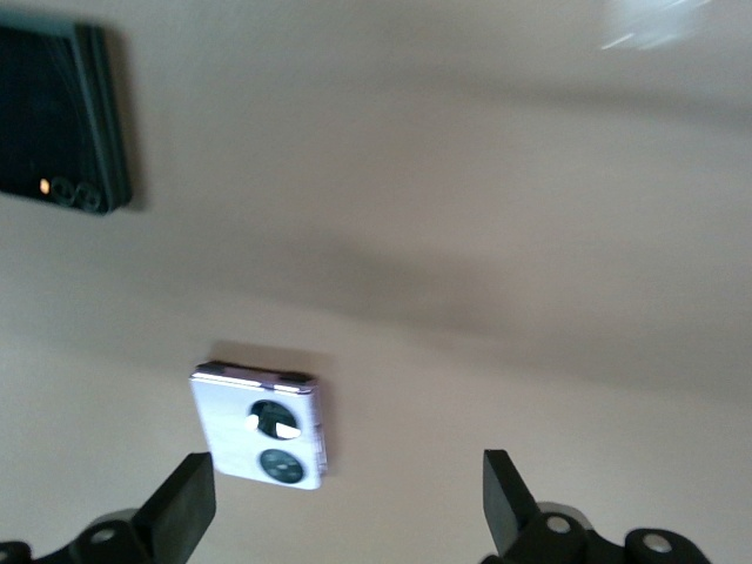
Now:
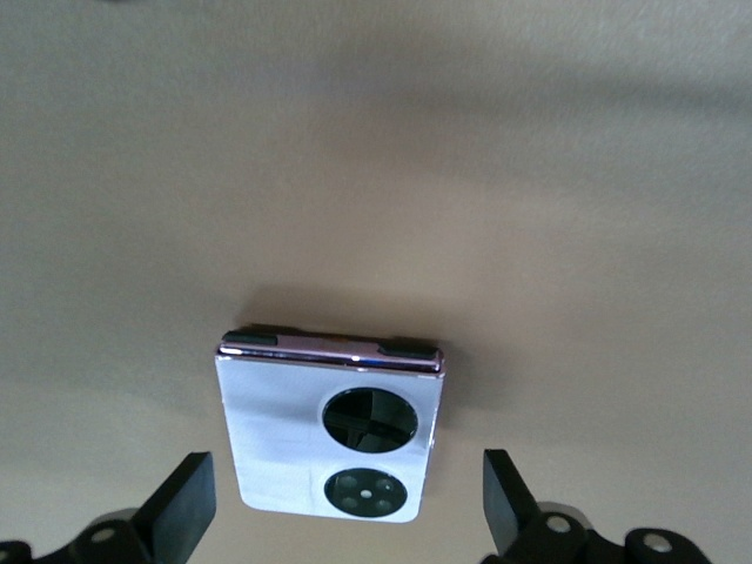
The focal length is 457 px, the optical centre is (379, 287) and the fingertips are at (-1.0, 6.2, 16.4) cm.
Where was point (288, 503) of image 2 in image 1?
[241, 470]
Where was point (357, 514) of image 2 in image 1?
[280, 480]
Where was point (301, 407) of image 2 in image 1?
[237, 410]
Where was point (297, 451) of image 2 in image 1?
[239, 436]
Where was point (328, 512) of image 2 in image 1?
[263, 478]
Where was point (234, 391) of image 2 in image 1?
[201, 399]
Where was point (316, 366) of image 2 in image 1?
[243, 387]
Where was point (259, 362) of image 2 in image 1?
[213, 384]
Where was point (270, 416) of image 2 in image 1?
[222, 414]
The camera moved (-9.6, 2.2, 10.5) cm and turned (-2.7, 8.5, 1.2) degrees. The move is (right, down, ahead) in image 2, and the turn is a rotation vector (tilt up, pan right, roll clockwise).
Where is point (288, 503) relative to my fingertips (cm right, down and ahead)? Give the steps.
Match in image 1: (241, 470)
Lens distortion: small
Without the rotation = (241, 470) rotated by (2.7, -8.5, -1.2) degrees = (170, 459)
Shift in x = 170 - 288 = -118 px
Pixels from centre = 170 - 379 = -209 px
Depth = (focal length × move right - pixels from centre × move ahead) / shift = (457 × (-9.6) - (-209) × 10.5) / (-118) = (-4387.2 - (-2194.5)) / (-118) = -2192.7 / (-118) = 18.6 cm
Right of the camera = (x - centre x) × depth / focal length = (288 - 379) × 18.6 / 457 = -3.7 cm
Down from the camera = (y - centre y) × depth / focal length = (503 - 287) × 18.6 / 457 = 8.8 cm
Offset = (right, down, depth) - fingertips = (-3.7, 8.8, 18.6) - (-1.0, 6.2, 16.4) = (-2.7, 2.6, 2.2) cm
Would the fingertips close on that exact spot? no
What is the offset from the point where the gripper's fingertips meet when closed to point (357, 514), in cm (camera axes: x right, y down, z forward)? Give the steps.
Match in image 1: (280, 480)
Lens distortion: small
Without the rotation = (280, 480) rotated by (2.7, -8.5, -1.2) degrees = (213, 466)
Shift in x = 213 - 357 = -144 px
Pixels from centre = 213 - 379 = -166 px
Depth = (focal length × move right - pixels from centre × move ahead) / shift = (457 × (-9.6) - (-166) × 10.5) / (-144) = (-4387.2 - (-1743)) / (-144) = -2644.2 / (-144) = 18.4 cm
Right of the camera = (x - centre x) × depth / focal length = (357 - 379) × 18.4 / 457 = -0.9 cm
Down from the camera = (y - centre y) × depth / focal length = (514 - 287) × 18.4 / 457 = 9.1 cm
Offset = (right, down, depth) - fingertips = (-0.9, 9.1, 18.4) - (-1.0, 6.2, 16.4) = (0.1, 2.9, 2.0) cm
Would the fingertips close on that exact spot? no
